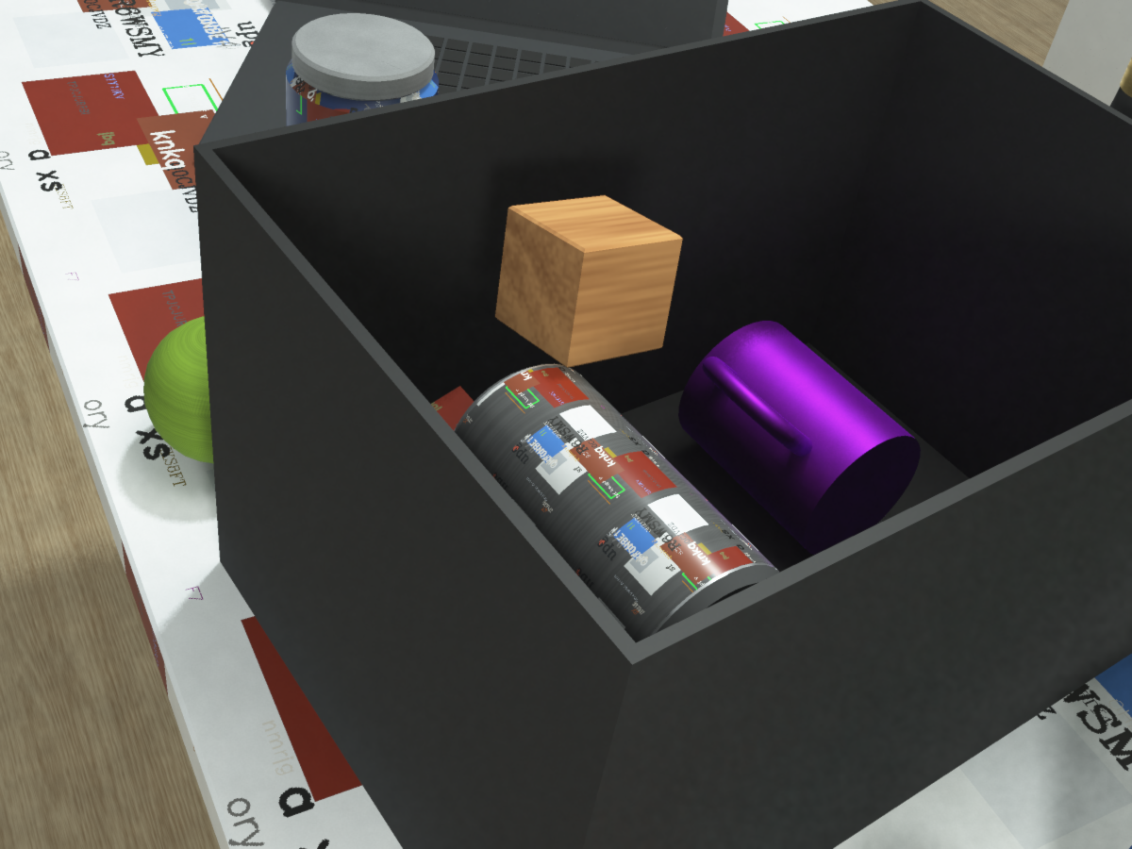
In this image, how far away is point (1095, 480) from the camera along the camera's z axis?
44.0cm

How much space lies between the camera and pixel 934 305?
0.701m

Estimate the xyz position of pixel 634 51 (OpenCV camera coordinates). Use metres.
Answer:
(0.054, -0.292, 1.026)

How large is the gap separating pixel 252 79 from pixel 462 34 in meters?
0.179

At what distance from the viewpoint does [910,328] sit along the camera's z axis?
72.0cm

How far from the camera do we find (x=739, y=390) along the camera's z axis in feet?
1.991

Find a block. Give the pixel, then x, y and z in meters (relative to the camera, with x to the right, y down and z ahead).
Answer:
(587,278), at (0.008, -0.053, 0.472)

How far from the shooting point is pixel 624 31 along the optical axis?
1.023m

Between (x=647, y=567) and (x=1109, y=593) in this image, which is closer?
(x=647, y=567)

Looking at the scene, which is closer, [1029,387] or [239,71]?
[1029,387]

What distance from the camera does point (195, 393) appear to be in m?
0.608

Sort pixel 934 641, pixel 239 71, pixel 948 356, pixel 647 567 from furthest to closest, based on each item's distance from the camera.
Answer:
1. pixel 239 71
2. pixel 948 356
3. pixel 934 641
4. pixel 647 567

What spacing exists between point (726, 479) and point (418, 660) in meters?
0.293

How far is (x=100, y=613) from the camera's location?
162.1 centimetres

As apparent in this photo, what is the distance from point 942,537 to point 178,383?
0.370 meters

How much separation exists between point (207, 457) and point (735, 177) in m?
0.292

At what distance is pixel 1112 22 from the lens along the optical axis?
2.538 metres

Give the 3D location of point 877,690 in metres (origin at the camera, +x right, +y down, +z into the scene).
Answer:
(0.106, 0.090, 0.444)
